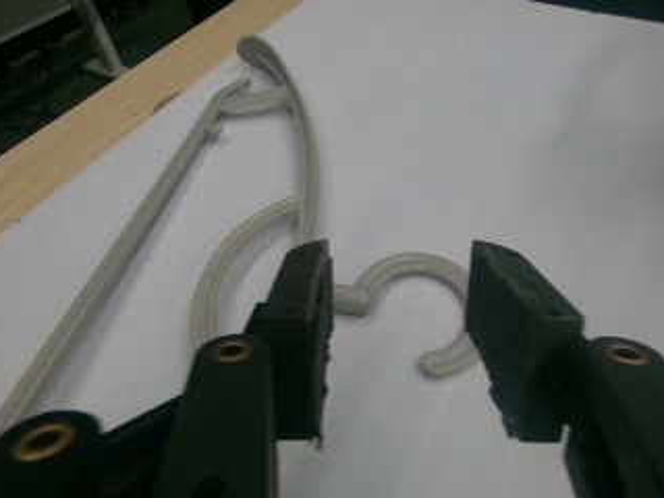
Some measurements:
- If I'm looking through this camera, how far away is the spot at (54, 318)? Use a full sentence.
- From the viewpoint of this photo, the spot at (54, 318) is 222 mm away.
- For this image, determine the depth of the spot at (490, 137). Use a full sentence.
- The picture puts the spot at (490, 137) at a depth of 284 mm.
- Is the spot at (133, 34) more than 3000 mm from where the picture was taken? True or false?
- false
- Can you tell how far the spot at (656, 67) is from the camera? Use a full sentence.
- Seen from the camera, the spot at (656, 67) lies at a depth of 326 mm.
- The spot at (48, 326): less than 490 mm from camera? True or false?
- true
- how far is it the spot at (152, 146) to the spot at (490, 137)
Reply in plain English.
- Straight-line distance, the spot at (152, 146) to the spot at (490, 137): 221 mm.
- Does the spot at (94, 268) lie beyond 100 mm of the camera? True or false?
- true
